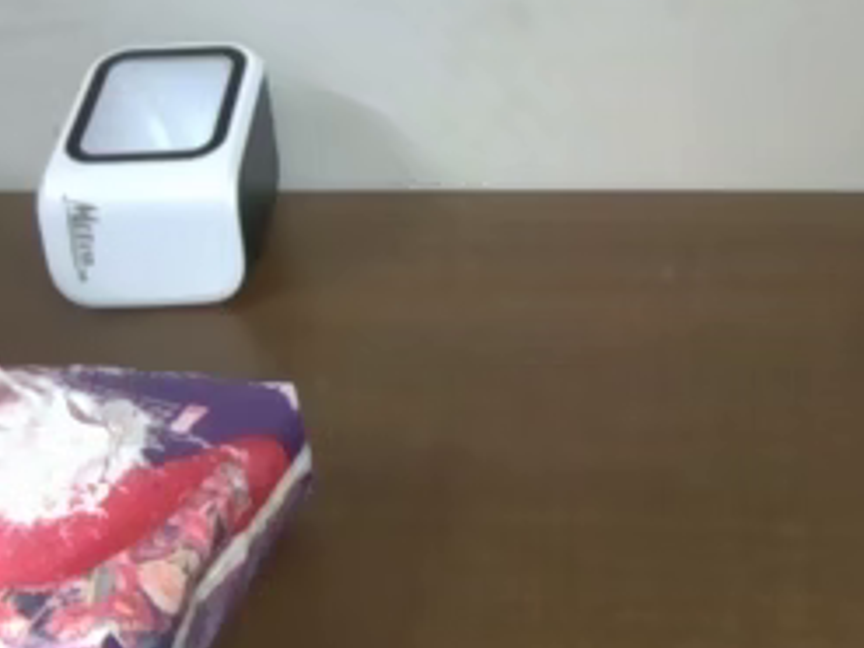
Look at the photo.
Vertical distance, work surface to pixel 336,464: 0mm
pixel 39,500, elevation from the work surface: 63mm
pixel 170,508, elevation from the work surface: 56mm
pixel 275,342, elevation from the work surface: 0mm
